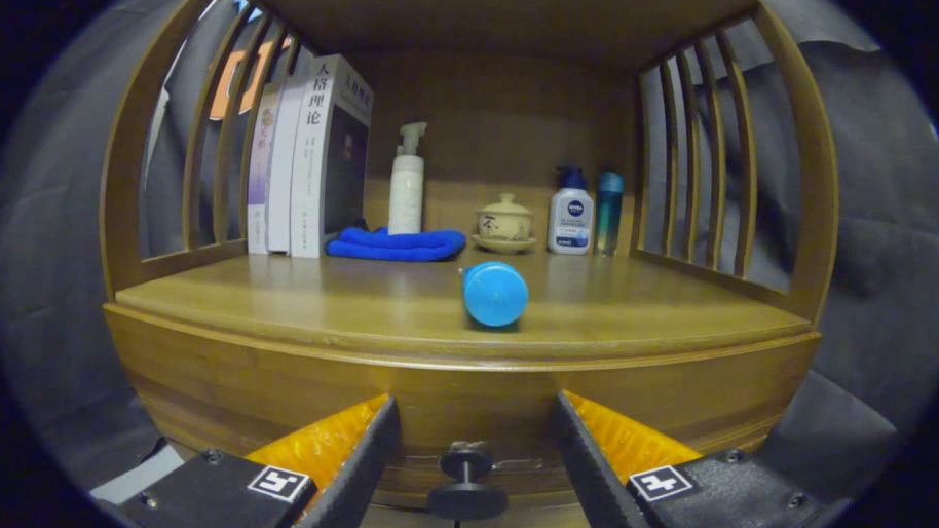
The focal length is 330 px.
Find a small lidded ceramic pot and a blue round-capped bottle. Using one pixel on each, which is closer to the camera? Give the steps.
Small lidded ceramic pot: pixel (503, 222), depth ≈ 41.2 cm
Blue round-capped bottle: pixel (495, 294), depth ≈ 15.0 cm
Compare the depths: 15.0 < 41.2
Answer: blue round-capped bottle
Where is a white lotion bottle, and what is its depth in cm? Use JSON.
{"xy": [571, 217], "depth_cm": 44.2}
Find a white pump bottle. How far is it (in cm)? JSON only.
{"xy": [407, 183], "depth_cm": 42.1}
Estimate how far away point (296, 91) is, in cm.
27.5
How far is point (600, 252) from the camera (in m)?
0.472
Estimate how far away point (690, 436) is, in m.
0.147
